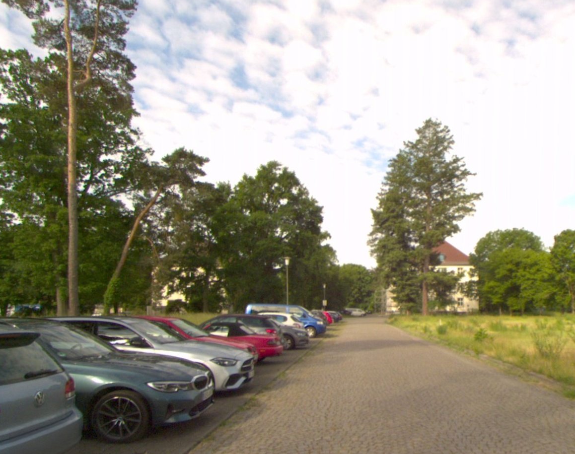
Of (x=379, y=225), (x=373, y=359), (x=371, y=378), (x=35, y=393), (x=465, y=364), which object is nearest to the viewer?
(x=35, y=393)

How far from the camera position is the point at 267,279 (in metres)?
73.4

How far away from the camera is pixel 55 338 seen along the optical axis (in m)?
6.83

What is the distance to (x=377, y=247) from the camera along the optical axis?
218ft

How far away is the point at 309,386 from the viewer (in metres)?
9.73

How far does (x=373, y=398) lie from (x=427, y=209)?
204 feet

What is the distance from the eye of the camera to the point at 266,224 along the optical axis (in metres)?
74.0

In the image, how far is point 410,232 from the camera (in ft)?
215

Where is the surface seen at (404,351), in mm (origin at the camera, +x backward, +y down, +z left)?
(-16688, 4746, -4644)

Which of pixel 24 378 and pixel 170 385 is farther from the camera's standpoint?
pixel 170 385

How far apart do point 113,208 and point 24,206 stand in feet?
24.1

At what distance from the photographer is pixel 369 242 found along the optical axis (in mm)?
71227

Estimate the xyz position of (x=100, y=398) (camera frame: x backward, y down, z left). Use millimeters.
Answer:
(-5427, 1964, 2061)

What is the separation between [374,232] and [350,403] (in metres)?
64.2

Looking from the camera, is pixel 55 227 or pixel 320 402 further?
pixel 55 227

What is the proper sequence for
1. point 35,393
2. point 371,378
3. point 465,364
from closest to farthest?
point 35,393 → point 371,378 → point 465,364

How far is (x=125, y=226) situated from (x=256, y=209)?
29.0 meters

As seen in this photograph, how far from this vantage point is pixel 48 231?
5284 cm

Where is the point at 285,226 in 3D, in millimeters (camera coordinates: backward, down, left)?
(-74982, -73, -484)

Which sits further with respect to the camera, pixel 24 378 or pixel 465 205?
pixel 465 205

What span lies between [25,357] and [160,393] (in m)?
1.65

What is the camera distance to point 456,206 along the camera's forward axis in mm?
65507

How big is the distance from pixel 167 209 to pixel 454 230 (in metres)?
37.1
